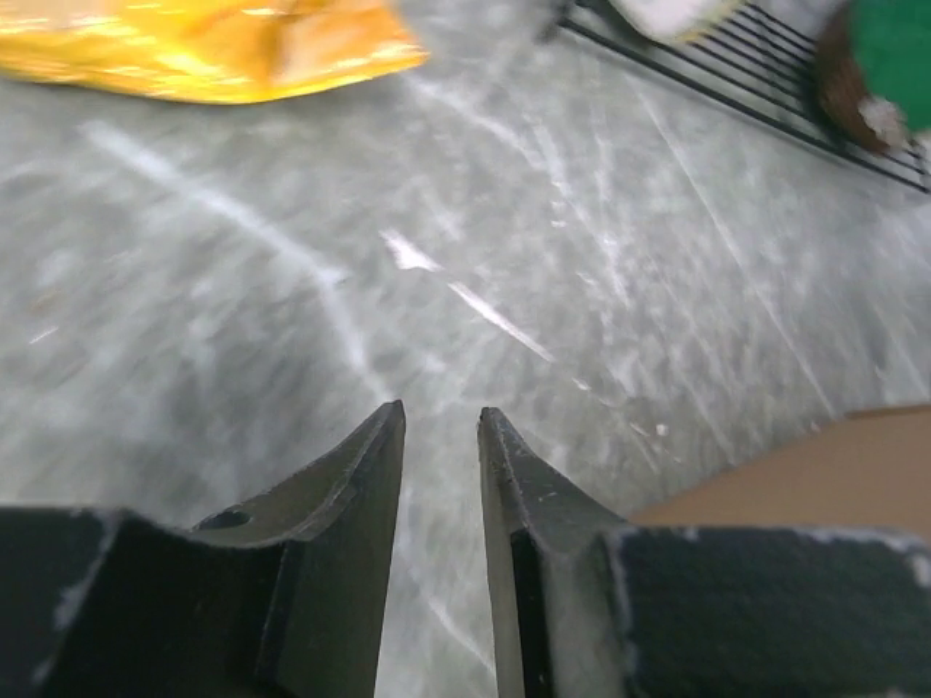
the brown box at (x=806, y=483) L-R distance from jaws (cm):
right by 16.9
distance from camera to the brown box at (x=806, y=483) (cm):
26.8
